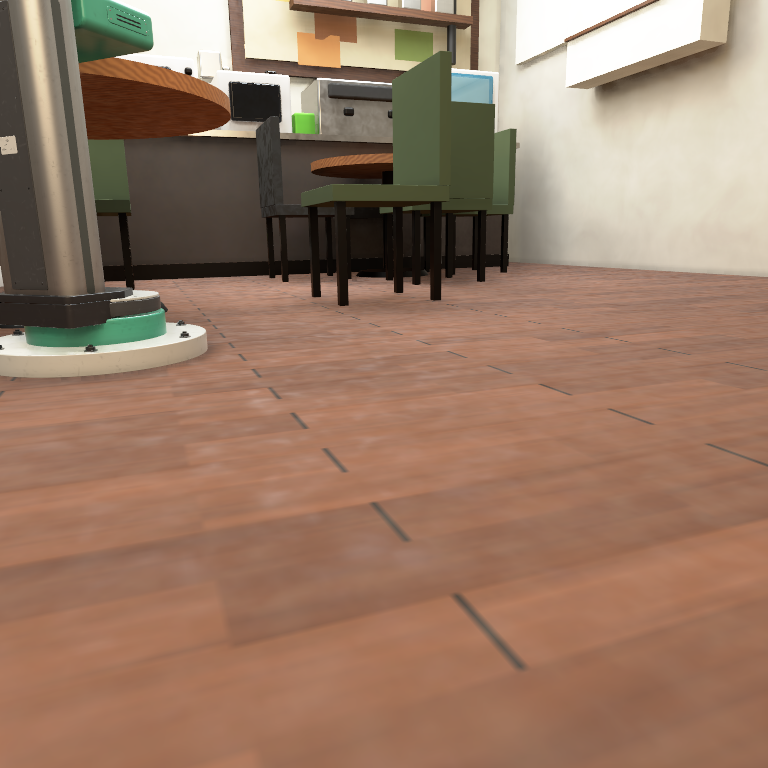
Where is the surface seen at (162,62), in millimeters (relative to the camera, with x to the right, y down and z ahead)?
(-1432, -2079, 4025)

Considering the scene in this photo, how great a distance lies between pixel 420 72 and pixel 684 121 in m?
2.307

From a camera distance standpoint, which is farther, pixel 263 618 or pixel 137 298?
pixel 137 298

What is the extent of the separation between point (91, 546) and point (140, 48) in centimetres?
124.7

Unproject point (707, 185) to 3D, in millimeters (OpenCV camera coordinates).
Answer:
(1984, -1217, 3818)

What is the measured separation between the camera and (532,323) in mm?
1860

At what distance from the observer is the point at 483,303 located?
2.419m

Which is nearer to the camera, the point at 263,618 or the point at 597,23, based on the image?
the point at 263,618

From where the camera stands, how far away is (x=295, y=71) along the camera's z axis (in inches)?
200.69

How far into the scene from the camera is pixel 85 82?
5.670 ft

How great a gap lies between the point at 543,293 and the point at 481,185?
2.962ft

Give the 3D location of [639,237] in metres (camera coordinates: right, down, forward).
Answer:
(1.796, -1.030, 4.376)

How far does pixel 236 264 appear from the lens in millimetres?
4361

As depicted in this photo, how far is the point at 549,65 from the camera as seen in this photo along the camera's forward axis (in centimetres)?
510.4

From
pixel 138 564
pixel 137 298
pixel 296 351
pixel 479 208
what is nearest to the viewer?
pixel 138 564

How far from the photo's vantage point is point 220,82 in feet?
13.688

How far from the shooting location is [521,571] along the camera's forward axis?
0.497 meters

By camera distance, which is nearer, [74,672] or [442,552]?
[74,672]

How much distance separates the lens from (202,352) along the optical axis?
145.0 cm

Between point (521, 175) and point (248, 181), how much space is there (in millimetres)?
2595

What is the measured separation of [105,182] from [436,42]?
3465 millimetres

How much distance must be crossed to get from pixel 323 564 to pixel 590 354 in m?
1.021

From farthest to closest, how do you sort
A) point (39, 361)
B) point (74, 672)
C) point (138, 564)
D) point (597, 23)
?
point (597, 23), point (39, 361), point (138, 564), point (74, 672)
